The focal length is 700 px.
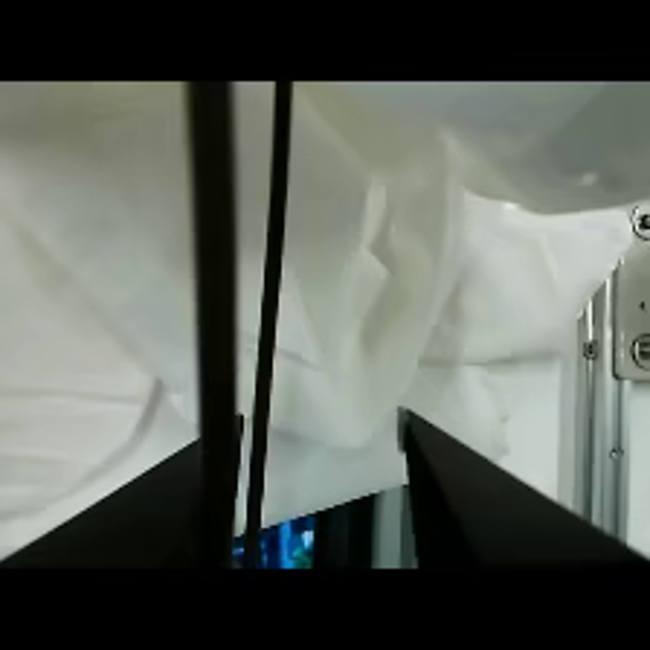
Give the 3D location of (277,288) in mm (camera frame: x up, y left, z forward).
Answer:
(20, 11, 288)

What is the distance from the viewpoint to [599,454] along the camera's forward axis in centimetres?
36.6

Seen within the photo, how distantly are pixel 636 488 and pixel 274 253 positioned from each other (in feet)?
0.78

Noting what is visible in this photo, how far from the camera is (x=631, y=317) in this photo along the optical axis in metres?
0.37

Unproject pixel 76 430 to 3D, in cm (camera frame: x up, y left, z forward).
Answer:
(-3.5, 8.4, 26.0)

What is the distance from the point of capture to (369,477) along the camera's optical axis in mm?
312

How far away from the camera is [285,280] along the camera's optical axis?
0.29 m

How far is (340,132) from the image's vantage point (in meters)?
0.30

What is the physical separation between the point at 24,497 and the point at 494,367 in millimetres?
218

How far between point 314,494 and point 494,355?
0.358 ft

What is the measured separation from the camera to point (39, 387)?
25.5 cm

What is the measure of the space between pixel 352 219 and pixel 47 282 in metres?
0.13

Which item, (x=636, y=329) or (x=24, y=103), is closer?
(x=24, y=103)

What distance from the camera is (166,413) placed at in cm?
27.5

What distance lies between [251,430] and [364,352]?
60 mm

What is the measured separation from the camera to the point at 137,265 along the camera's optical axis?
268 millimetres

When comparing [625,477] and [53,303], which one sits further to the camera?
[625,477]

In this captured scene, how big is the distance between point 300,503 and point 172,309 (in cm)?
10.0

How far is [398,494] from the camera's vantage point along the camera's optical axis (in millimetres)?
333

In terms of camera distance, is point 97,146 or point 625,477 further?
point 625,477

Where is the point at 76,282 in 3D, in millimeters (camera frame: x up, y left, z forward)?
(20, 85, 261)
